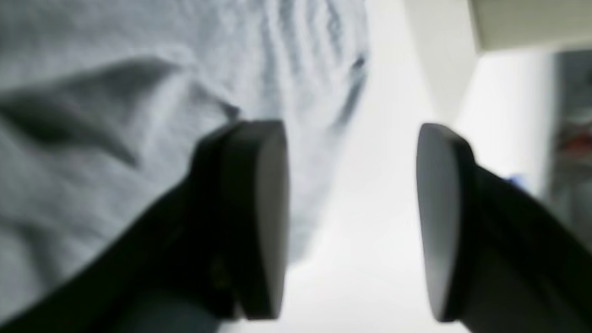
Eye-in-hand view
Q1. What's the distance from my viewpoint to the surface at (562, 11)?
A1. 596 millimeters

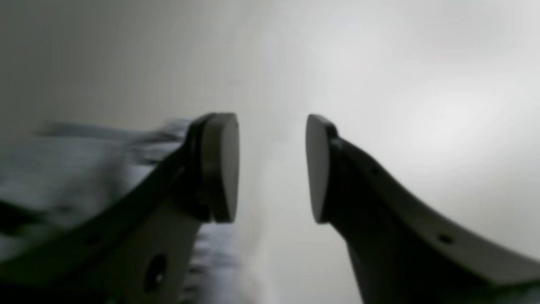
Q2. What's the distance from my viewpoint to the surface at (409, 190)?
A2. 266 millimeters

